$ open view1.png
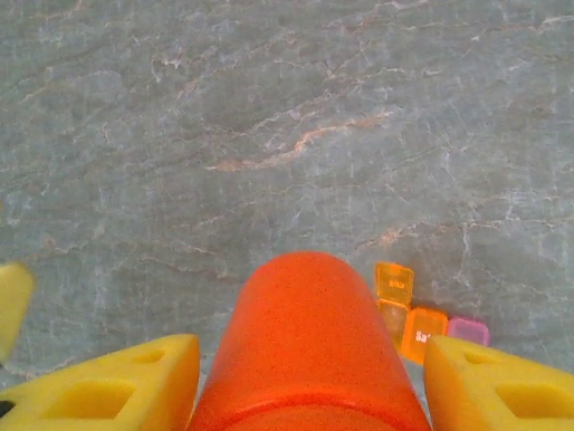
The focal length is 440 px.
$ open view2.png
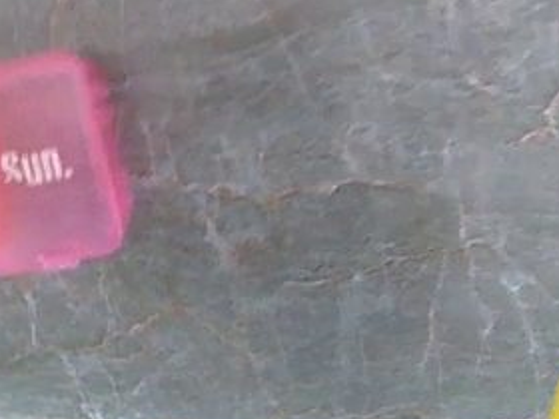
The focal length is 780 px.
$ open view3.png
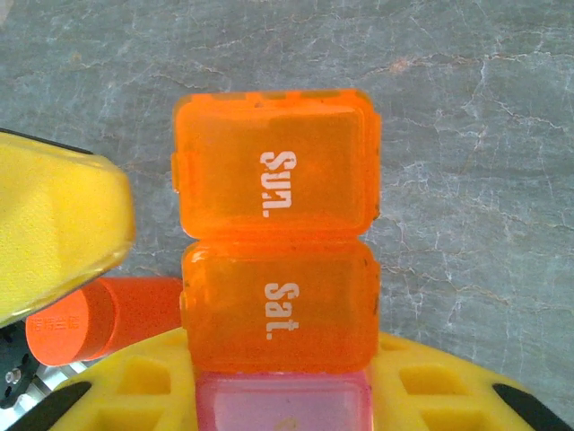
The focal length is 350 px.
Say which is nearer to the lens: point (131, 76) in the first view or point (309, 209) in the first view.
point (309, 209) in the first view
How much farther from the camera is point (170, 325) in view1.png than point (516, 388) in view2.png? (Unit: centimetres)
26.3 cm
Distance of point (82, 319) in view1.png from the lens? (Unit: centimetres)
about 48.3 cm
